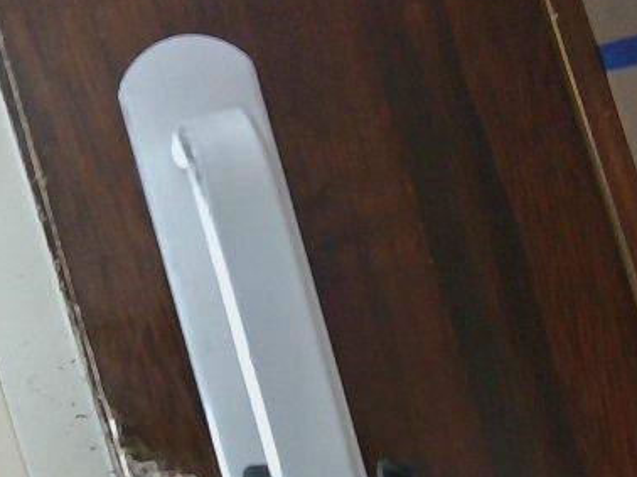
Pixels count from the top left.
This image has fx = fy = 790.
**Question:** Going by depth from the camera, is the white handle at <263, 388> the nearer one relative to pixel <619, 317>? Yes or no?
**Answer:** yes

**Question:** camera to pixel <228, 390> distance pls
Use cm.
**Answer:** 15.2 cm

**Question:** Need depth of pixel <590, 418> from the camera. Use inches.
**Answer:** 11.0 in

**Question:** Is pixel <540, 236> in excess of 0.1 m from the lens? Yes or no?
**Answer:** yes

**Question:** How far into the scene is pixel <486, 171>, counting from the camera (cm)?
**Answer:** 28.4 cm

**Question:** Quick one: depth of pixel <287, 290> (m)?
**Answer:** 0.136 m

